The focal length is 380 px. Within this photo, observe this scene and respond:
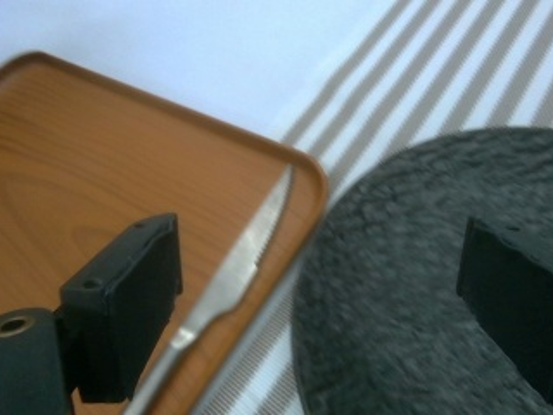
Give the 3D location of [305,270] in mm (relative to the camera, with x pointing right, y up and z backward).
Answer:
(14, -31, -183)

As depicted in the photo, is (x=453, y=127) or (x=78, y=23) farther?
(x=78, y=23)

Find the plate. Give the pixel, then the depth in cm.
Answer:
(412,241), 19.0 cm

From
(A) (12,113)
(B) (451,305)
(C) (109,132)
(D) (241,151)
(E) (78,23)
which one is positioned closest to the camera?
(B) (451,305)

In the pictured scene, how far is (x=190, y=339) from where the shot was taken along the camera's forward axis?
19.6 centimetres

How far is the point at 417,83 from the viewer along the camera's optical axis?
0.860 feet

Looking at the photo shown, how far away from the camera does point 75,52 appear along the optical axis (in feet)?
1.27

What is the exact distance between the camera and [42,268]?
24.8 centimetres

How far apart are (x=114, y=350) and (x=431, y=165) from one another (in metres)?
0.18

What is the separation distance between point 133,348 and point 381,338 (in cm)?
12.7

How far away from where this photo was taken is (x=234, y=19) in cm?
35.9

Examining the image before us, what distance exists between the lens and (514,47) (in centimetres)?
26.0

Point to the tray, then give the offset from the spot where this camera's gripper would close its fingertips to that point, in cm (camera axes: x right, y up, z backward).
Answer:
[49, 189], offset (-18.2, 2.0, -17.3)

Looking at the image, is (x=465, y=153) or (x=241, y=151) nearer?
(x=465, y=153)

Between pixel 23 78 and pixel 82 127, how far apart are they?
0.12m

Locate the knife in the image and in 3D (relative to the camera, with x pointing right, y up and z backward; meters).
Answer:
(239, 260), at (-0.021, -0.030, -0.214)

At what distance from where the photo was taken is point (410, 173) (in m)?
0.20

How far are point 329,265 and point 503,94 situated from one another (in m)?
0.17

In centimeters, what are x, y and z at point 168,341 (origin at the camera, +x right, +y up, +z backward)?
(-5.7, -7.1, -20.0)

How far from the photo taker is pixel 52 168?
29.7cm
